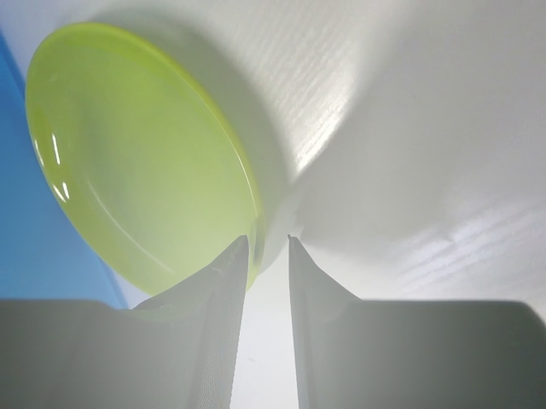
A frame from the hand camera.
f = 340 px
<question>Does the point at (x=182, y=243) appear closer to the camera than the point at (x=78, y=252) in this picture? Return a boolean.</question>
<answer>true</answer>
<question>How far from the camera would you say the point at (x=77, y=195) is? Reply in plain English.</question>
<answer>About 7.9 inches.</answer>
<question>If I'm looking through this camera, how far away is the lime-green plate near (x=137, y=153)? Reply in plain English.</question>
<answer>I'd say 6.4 inches.</answer>
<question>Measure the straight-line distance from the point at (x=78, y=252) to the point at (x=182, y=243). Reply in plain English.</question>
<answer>It's about 3.6 inches.</answer>
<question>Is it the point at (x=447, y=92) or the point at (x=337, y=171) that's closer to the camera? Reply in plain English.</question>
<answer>It looks like the point at (x=447, y=92) is nearer.</answer>
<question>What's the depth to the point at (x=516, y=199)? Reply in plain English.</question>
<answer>The point at (x=516, y=199) sits about 4.0 inches away.</answer>
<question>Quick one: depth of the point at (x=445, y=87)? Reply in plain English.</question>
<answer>Looks like 3.9 inches.</answer>
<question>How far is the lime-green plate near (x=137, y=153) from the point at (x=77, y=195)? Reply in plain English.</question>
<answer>It's about 2.6 inches.</answer>
